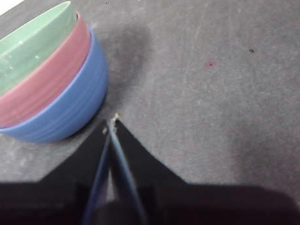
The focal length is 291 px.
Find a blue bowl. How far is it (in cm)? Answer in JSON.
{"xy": [63, 110], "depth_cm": 26.2}
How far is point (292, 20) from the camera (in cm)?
26.1
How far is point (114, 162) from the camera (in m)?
0.108
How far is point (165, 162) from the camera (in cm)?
23.9
